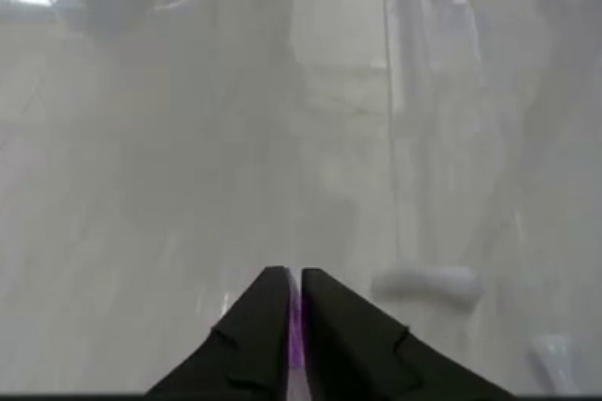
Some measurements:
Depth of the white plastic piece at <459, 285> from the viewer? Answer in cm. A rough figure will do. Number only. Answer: 13
